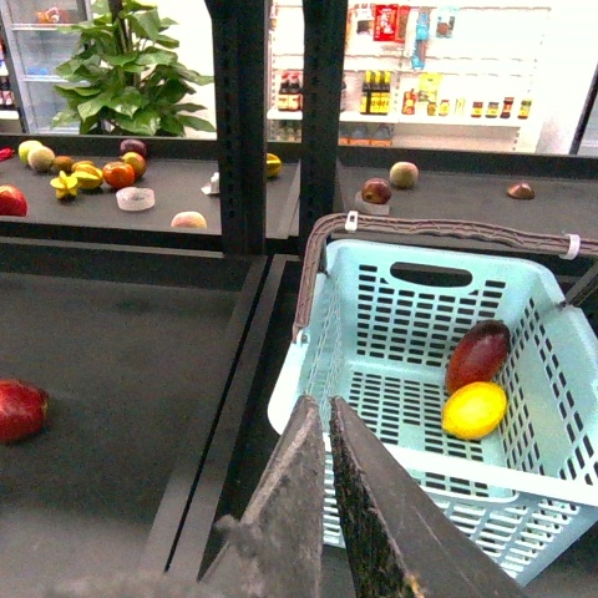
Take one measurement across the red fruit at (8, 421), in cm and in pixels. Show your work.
Actual size ≈ 7.9 cm
Edges: (6, 444), (12, 379)
Apparent size = √((12 − 6)² + (444 − 379)²) = 65 px
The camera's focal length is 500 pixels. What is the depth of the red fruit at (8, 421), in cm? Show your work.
Depth = focal length × actual size / apparent size = 500 × 7.9 / 65 = 60.8 cm
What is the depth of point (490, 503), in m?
0.390
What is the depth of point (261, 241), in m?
0.942
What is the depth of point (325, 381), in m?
0.599
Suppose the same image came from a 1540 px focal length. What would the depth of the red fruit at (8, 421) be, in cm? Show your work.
Depth = focal length × actual size / apparent size = 1540 × 7.9 / 65 = 187.2 cm
